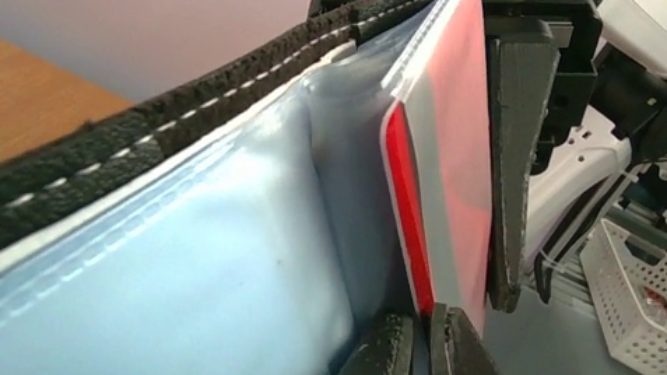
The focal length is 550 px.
Q1. Relative to my fingertips, how far to the side is the stitched black cover located at (x=23, y=195)?
A1. It comes to 39 millimetres left.

Q2. Give the vertical distance between the gripper's pointing direction and the stitched black cover located at (x=23, y=195) in the hand-mounted camera view.
A2. I'd say 44 millimetres up.

